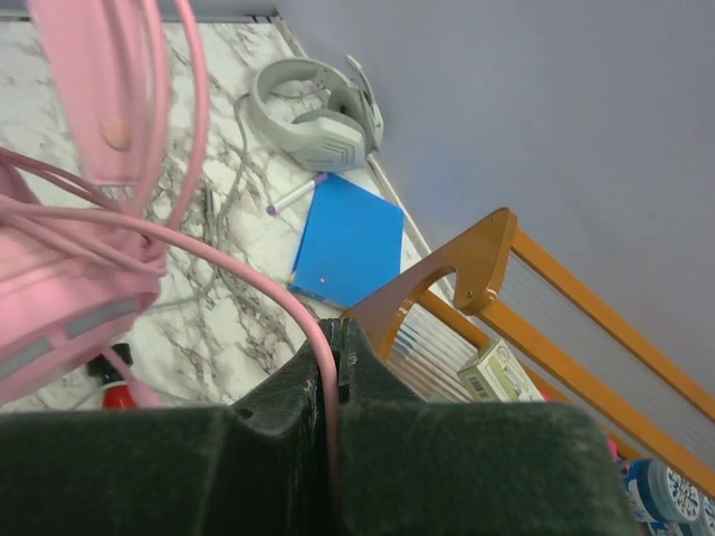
Need depth of the grey headset from the camera. (Unit: cm) Return JSON.
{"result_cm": 61.3}
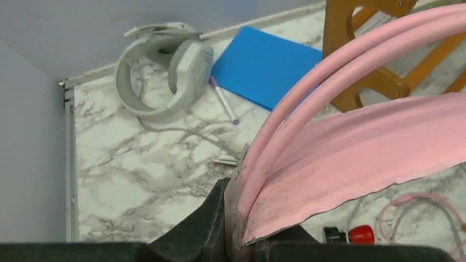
Need depth of the grey headset from the camera. (Unit: cm) Return JSON.
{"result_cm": 63.5}
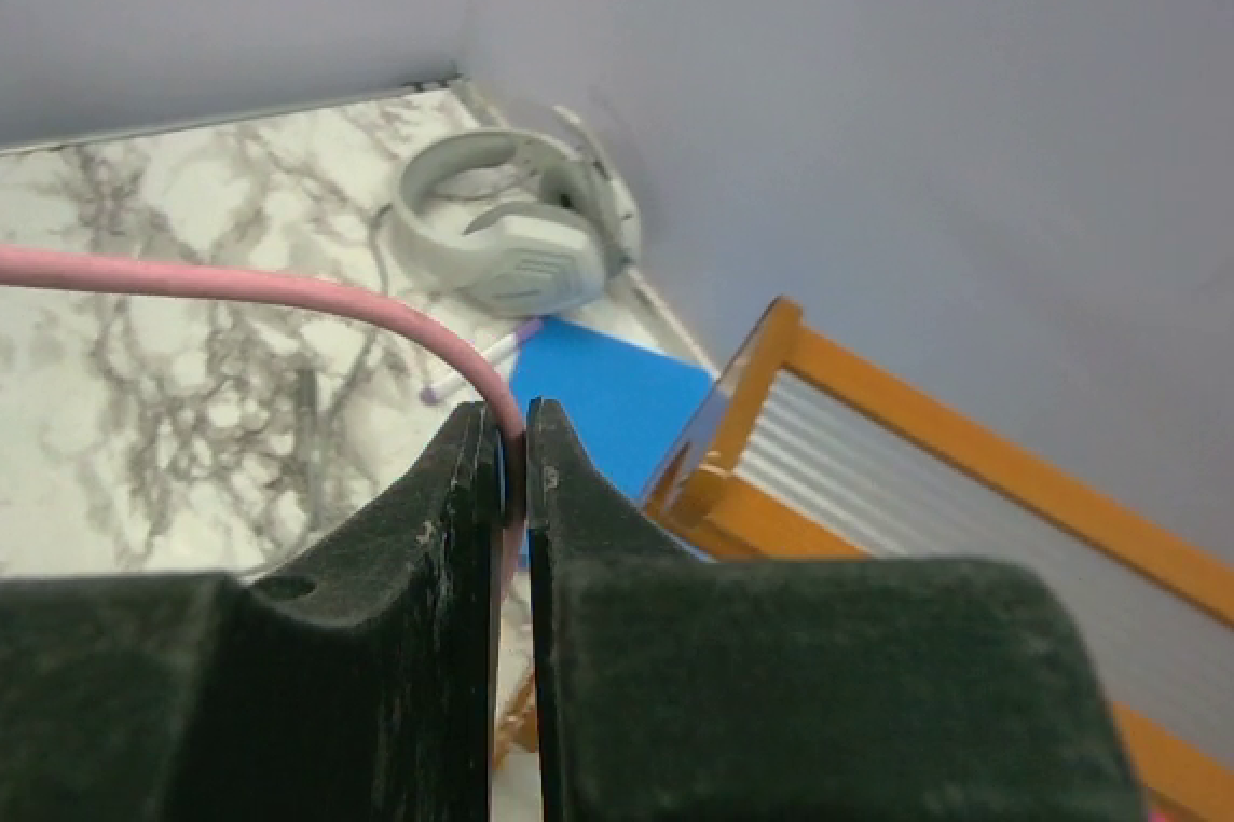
Need depth of the grey headset from the camera. (Unit: cm) Return JSON.
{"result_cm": 63.6}
